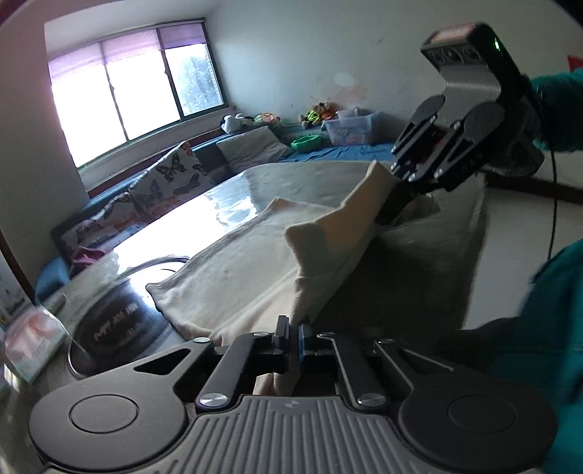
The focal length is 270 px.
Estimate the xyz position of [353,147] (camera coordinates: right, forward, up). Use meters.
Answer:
(0.480, 2.010, 0.872)

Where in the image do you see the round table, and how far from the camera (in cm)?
(226, 197), 65.3 cm

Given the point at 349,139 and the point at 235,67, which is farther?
the point at 235,67

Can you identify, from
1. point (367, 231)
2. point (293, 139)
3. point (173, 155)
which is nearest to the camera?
point (367, 231)

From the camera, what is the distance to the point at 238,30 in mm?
2213

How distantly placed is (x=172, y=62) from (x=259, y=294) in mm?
3377

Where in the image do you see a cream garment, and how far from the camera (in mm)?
(237, 263), 357 mm

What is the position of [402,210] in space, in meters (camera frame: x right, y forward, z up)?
(0.098, 0.227, 0.042)

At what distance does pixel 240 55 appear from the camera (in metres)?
2.454

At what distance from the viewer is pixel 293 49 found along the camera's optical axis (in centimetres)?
206.7

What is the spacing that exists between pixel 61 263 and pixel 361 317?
1744 millimetres

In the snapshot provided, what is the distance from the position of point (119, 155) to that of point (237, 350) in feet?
9.380

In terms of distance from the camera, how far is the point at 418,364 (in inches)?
3.10

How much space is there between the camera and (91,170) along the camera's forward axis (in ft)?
6.448

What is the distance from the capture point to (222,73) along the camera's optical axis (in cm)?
276.4

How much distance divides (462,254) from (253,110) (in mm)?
3220

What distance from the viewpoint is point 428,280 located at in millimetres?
246

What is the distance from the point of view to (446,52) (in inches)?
6.17
